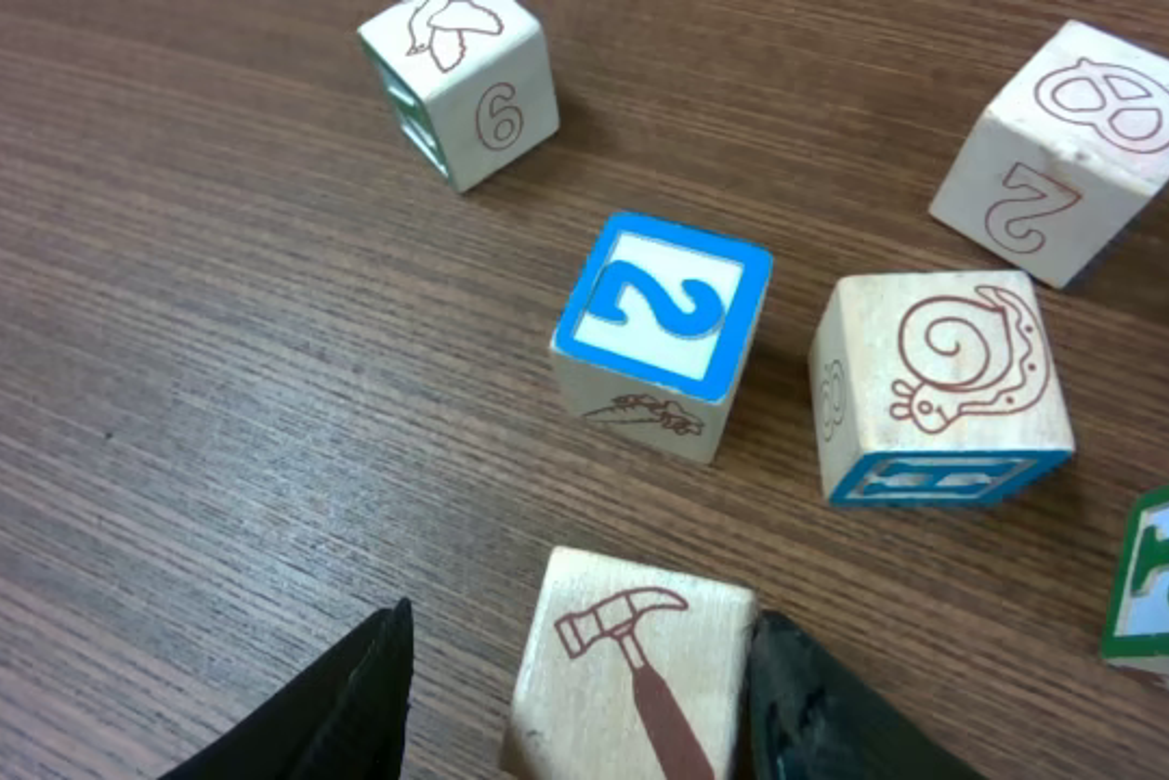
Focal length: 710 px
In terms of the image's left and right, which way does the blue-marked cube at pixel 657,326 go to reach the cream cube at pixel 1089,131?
right
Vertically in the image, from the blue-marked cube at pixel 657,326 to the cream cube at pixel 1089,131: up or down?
up
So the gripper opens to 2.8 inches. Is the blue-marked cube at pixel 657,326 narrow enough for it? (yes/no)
Yes
